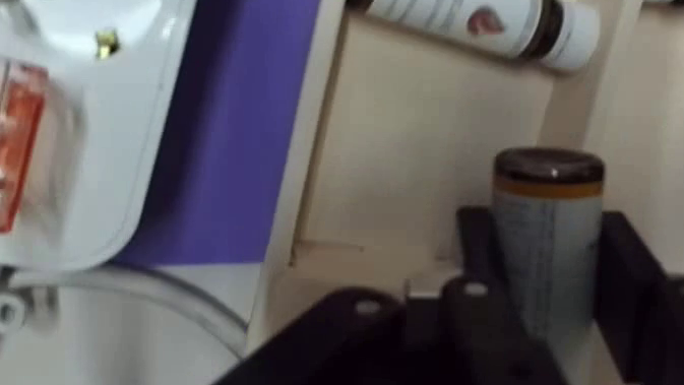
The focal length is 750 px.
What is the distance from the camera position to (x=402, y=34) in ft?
0.769

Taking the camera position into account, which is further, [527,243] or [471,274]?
[527,243]

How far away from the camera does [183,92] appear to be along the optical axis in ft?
0.757

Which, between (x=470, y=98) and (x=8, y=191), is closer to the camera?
(x=8, y=191)

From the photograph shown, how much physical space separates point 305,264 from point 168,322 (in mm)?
55

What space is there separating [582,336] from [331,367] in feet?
0.244

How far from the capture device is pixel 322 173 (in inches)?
9.59

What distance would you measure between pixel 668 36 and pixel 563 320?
0.470 ft

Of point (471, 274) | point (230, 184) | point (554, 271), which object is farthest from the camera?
point (230, 184)

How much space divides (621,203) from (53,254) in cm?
19.0

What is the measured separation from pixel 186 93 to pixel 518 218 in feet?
0.390

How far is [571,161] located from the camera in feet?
0.507

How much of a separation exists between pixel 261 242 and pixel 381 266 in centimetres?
4.1

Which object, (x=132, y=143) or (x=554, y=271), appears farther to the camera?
(x=132, y=143)

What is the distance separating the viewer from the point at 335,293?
0.123m

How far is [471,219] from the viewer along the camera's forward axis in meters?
0.158

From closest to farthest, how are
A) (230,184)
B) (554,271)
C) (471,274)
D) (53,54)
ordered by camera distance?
1. (471,274)
2. (554,271)
3. (53,54)
4. (230,184)

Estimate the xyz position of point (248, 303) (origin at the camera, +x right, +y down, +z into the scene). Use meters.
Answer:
(-0.031, 0.038, 0.259)

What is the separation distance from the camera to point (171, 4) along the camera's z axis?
0.184 m

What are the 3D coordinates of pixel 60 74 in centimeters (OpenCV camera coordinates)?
(-6.7, -2.8, 18.6)

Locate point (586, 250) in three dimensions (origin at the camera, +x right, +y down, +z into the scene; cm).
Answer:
(5.2, 1.2, 15.4)

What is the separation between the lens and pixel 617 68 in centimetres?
22.6

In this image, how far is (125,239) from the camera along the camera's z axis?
0.652ft
